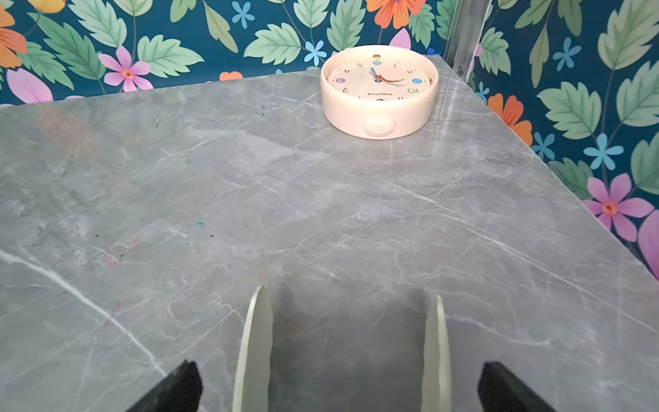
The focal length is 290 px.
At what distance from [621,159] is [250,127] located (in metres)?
0.357

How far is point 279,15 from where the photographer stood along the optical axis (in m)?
0.382

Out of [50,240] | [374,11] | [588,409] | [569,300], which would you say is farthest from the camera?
[374,11]

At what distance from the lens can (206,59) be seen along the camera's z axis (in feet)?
1.319

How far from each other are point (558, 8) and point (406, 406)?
0.381 meters

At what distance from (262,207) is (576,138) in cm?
32.4

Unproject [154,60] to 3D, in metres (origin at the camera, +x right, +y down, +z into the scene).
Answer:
(-0.231, -0.181, 0.393)

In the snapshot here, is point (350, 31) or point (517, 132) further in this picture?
point (350, 31)

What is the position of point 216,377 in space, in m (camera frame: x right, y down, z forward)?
(-0.063, 0.091, 0.161)

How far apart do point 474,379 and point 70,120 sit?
17.95 inches

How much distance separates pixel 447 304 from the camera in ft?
0.593

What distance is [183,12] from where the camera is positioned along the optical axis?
364 millimetres

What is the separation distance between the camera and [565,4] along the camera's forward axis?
0.287m

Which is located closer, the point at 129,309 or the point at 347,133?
the point at 129,309

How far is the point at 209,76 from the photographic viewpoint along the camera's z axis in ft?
1.367

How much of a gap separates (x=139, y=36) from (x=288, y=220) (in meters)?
0.327

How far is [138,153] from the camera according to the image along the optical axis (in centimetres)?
29.6

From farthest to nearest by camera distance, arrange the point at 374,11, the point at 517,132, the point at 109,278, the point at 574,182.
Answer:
the point at 374,11, the point at 517,132, the point at 574,182, the point at 109,278

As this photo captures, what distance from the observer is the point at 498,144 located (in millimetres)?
281

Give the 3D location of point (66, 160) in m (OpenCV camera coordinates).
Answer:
(-0.260, -0.042, 0.293)

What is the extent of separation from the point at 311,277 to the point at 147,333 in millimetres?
107

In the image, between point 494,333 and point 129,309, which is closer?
point 494,333

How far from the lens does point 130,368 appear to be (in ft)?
0.549
